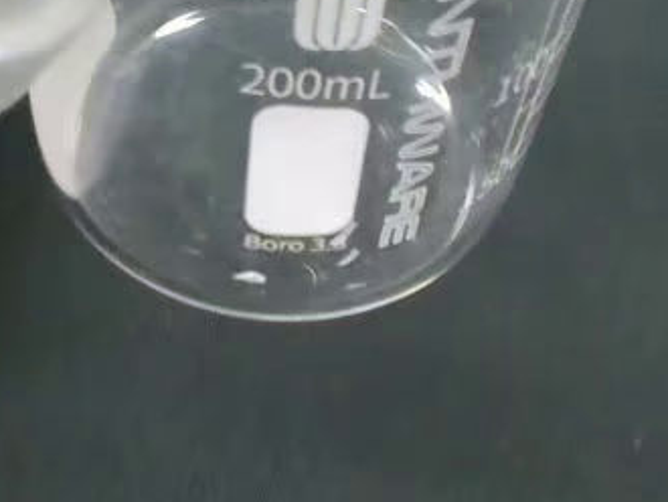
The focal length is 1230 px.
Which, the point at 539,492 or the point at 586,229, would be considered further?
the point at 586,229

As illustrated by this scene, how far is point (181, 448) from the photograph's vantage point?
0.689 ft

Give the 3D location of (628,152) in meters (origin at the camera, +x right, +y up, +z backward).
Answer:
(0.068, 0.023, -0.297)

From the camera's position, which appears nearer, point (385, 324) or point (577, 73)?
point (385, 324)

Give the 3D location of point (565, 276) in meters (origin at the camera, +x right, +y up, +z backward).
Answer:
(0.047, -0.005, -0.260)

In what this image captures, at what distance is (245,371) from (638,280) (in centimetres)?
8.9

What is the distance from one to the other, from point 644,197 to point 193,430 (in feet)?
0.411

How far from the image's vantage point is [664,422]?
0.235 m

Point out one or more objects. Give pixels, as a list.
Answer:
- empty beaker [343, 96]

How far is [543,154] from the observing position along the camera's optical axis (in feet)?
0.954

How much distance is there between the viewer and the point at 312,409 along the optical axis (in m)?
0.222

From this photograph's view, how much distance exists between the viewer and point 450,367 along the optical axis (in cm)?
23.5

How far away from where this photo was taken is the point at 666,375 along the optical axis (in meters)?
0.244

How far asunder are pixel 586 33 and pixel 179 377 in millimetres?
168

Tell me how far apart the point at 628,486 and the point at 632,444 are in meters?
0.010

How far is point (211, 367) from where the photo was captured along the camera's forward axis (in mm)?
225

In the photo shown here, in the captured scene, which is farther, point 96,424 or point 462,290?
point 462,290

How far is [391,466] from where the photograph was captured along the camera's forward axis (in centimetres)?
21.5
